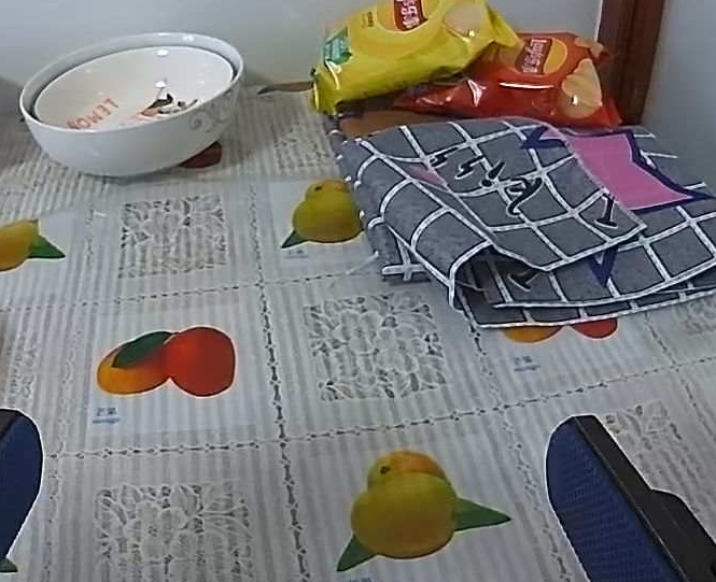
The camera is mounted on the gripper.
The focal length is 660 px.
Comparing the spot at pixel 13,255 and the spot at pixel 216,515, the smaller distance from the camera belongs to the spot at pixel 216,515.
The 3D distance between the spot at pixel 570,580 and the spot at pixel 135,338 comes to 284 mm.
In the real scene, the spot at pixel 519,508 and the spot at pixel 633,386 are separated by 112 mm, point to point.
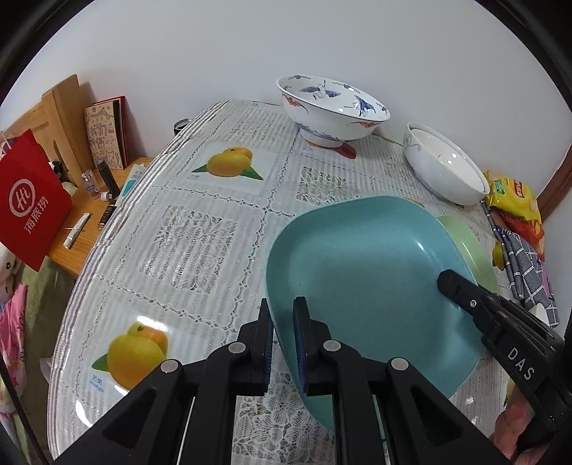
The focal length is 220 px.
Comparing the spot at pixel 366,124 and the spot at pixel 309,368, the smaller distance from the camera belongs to the spot at pixel 309,368.
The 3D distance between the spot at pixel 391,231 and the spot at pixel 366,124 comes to 172 mm.
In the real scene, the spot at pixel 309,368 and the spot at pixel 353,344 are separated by 66 mm, point to point.
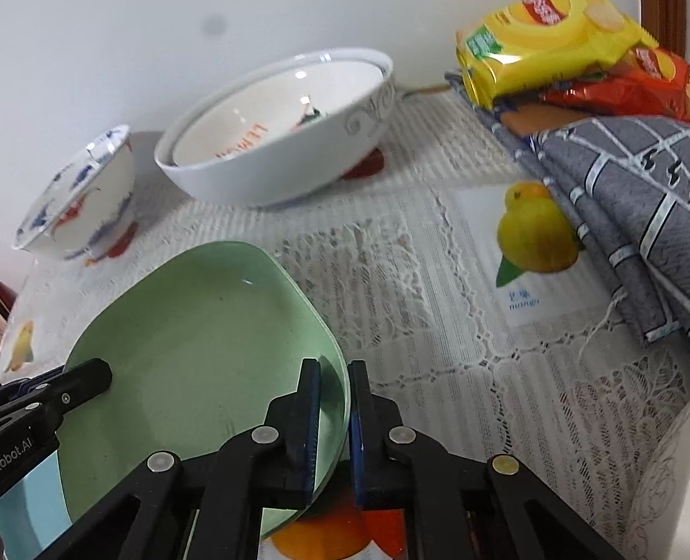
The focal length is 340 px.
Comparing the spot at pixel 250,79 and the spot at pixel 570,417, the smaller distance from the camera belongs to the spot at pixel 570,417.
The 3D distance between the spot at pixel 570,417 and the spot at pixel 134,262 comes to 324 mm.
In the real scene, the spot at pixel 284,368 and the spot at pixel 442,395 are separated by 69 mm, point to point.
